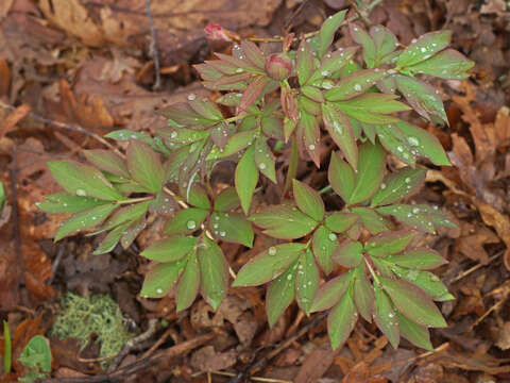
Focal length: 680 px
[INFO] the green moss @ <91, 321> depth: 67.1 centimeters.
[INFO] longest extent of the green leaf @ <418, 216>: 6.1 centimeters.
[INFO] the leaf cluster @ <259, 145> to the green moss @ <91, 321> straight line: 29.4 centimeters.
[INFO] the leaf cluster @ <259, 145> span across: 30.1 centimeters.
[INFO] required jaw opening for the green moss @ <91, 321>: 7.2 centimeters.
